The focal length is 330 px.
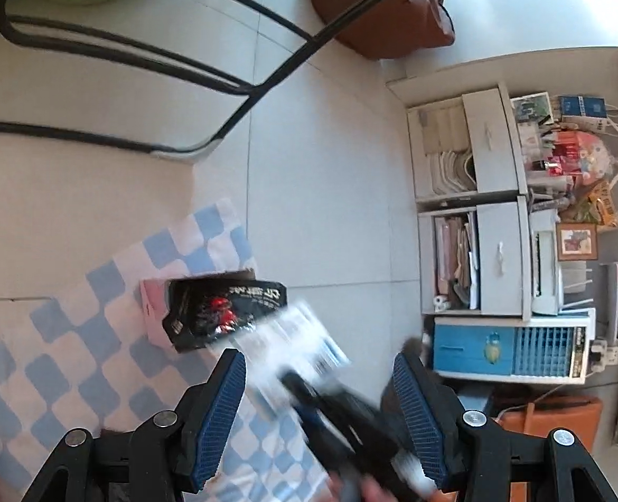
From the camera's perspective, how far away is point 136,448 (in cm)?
5.3

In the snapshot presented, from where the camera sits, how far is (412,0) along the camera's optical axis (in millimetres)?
741

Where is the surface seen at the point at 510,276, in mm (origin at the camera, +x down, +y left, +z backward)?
(84, -737, -1029)

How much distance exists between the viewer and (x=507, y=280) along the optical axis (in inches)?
40.80

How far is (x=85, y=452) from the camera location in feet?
0.156

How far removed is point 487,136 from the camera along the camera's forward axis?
3.477 feet

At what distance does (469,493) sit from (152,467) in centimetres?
6.2

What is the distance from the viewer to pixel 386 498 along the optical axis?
0.648ft

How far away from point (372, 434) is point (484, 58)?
1.298m

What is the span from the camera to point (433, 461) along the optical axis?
6.2 centimetres

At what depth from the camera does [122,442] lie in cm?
5.8

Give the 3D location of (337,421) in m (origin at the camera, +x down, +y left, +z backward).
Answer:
(0.133, -0.022, -0.230)

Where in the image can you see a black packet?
(226,313)
